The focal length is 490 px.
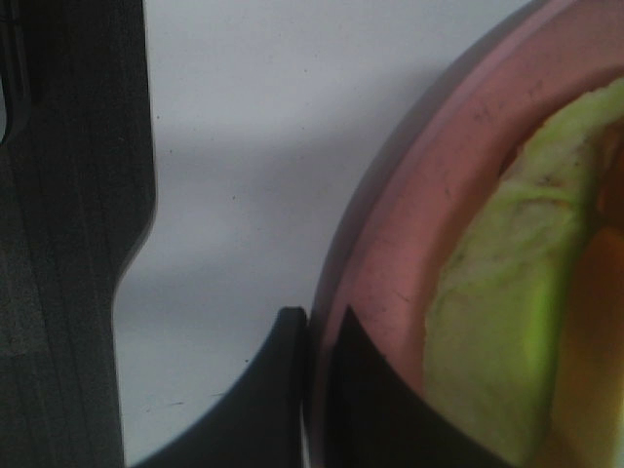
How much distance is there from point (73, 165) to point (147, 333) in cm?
72.0

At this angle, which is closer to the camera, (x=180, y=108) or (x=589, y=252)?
(x=589, y=252)

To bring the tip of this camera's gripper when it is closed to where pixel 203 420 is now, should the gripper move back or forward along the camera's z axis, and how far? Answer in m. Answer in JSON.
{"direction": "back", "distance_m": 0.051}

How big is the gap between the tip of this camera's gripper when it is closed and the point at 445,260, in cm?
4.1

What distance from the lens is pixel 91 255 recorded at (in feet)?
3.032

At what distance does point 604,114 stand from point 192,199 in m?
0.176

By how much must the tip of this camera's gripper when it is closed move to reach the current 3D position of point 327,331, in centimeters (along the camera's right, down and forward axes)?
(0.3, -0.7, -1.9)

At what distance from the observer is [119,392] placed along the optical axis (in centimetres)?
26.6

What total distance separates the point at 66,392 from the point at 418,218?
1073 mm

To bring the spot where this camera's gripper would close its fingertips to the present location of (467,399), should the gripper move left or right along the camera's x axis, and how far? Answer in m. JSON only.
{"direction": "right", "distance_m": 0.042}

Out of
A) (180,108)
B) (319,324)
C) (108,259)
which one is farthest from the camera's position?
(108,259)

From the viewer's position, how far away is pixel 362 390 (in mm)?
80

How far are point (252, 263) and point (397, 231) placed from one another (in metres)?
0.151

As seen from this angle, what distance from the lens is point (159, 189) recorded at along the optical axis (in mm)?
234

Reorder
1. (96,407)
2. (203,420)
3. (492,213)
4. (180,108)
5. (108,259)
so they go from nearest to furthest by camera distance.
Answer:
1. (203,420)
2. (492,213)
3. (180,108)
4. (108,259)
5. (96,407)

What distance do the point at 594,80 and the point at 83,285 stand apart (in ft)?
3.198

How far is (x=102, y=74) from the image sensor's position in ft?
2.754

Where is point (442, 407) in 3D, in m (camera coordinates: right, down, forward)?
(0.036, 0.052, 0.134)

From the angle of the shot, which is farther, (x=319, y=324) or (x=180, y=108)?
(x=180, y=108)

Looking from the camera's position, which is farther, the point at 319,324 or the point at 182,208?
the point at 182,208

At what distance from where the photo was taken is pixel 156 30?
0.688ft

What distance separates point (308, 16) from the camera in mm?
226

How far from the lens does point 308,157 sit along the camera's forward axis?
24.9 centimetres

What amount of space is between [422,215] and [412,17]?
0.155 m

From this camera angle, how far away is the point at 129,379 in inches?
10.31

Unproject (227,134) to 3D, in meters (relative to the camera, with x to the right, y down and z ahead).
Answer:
(-0.040, -0.039, 0.233)

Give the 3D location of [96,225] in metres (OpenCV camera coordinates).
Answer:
(-0.400, 0.019, 0.910)
